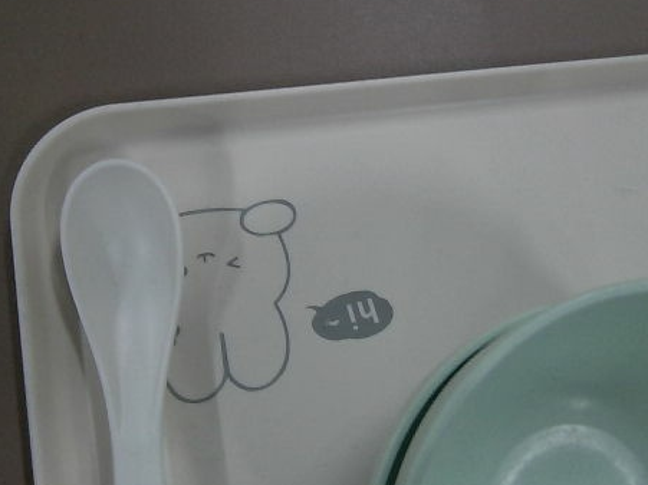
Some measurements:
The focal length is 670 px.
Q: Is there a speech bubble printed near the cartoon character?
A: Yes, a grey speech bubble is printed beside the character.
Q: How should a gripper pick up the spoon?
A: Grip it gently by the handle and lift it straight up so it doesn't knock anything nearby.
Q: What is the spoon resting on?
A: The spoon is resting on the tray.
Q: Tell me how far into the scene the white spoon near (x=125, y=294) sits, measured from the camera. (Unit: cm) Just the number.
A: 21.0
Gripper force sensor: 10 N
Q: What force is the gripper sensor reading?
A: 10 N
